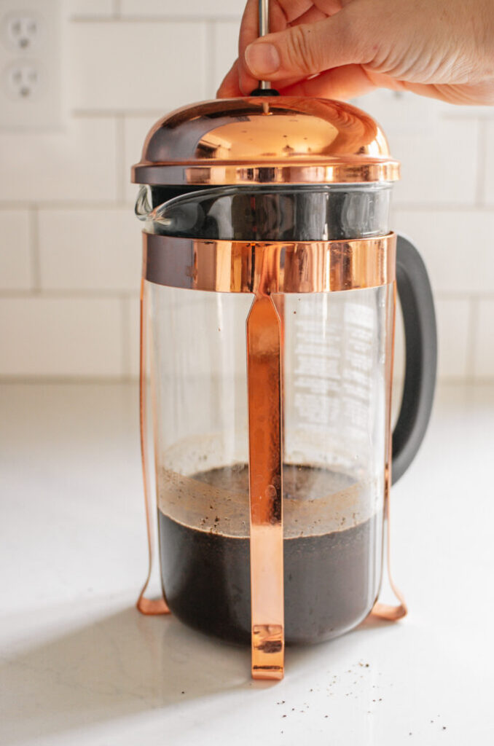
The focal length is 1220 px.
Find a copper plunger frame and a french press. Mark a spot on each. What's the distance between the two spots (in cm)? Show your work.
Copper plunger frame: at (266, 384), depth: about 47.9 cm
French press: at (275, 367), depth: about 47.7 cm
Gap across the image: about 0.8 cm
Depth gap = 47.9 - 47.7 = 0.2 cm
Distance = sqrt(gap across the image^2 + depth gap^2) = sqrt(0.8^2 + 0.2^2) = 0.8 cm
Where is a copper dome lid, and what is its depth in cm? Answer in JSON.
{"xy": [267, 145], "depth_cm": 46.2}
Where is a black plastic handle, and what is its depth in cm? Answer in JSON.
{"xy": [414, 354], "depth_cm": 55.5}
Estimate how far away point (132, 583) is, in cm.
59.8
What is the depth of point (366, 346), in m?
0.545
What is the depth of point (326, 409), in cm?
57.0
